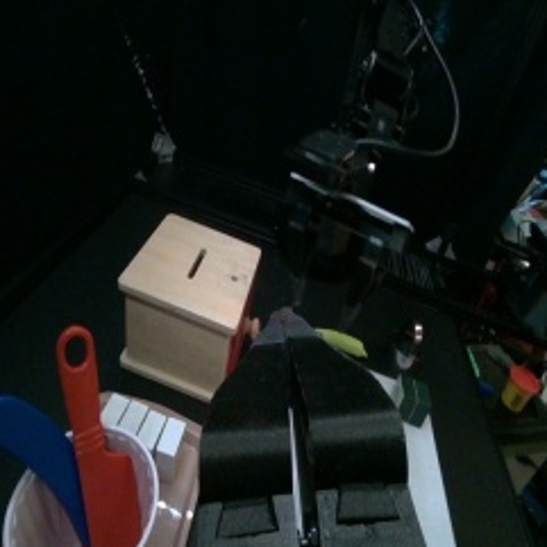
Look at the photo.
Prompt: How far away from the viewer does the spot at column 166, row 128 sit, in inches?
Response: I'd say 41.7 in.

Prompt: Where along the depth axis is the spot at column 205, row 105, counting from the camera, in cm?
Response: 102.3 cm or so.

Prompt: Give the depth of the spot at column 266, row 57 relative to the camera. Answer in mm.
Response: That's 945 mm.

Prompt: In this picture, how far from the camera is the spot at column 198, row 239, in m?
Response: Roughly 0.544 m from the viewpoint.

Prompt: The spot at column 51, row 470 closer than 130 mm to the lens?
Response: No.

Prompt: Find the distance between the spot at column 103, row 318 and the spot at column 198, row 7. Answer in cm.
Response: My estimate is 68.8 cm.

